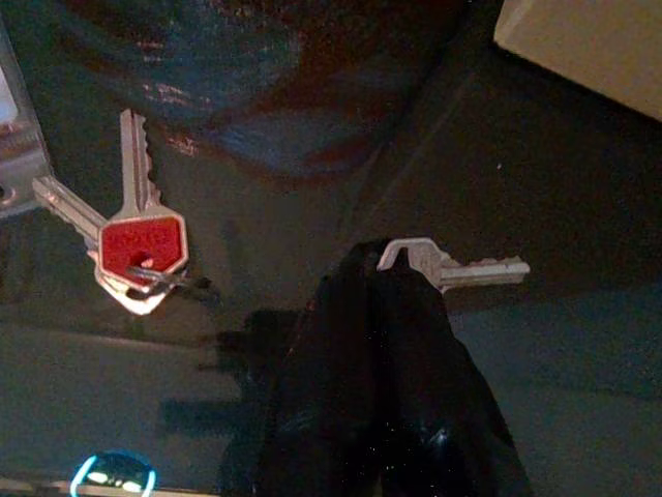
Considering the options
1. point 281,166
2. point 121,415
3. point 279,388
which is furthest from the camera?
point 281,166

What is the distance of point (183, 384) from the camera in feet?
0.345

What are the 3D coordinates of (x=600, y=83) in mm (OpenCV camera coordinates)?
(95, -57, 147)

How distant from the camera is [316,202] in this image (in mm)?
127

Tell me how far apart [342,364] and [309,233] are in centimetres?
6.6

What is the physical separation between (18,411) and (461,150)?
0.146m

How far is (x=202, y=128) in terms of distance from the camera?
130 millimetres

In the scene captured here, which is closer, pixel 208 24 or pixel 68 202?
pixel 68 202

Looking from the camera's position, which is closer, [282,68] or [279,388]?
[279,388]

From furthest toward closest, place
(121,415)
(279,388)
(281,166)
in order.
(281,166) → (121,415) → (279,388)

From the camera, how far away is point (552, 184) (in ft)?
0.471

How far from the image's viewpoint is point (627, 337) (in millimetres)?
132

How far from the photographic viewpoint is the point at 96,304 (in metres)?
0.108

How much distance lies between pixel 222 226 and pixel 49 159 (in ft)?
0.161

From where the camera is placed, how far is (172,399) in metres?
0.104

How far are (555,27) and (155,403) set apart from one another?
160 millimetres

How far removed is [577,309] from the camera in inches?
5.21

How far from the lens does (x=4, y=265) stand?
0.350ft

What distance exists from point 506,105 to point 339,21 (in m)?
0.065

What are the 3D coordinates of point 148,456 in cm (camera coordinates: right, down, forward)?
(-4.4, 5.1, 10.0)

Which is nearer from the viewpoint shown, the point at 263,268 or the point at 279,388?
the point at 279,388

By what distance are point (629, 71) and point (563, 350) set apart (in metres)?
0.095

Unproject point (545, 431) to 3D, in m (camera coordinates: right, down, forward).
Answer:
(0.063, 0.055, 0.122)
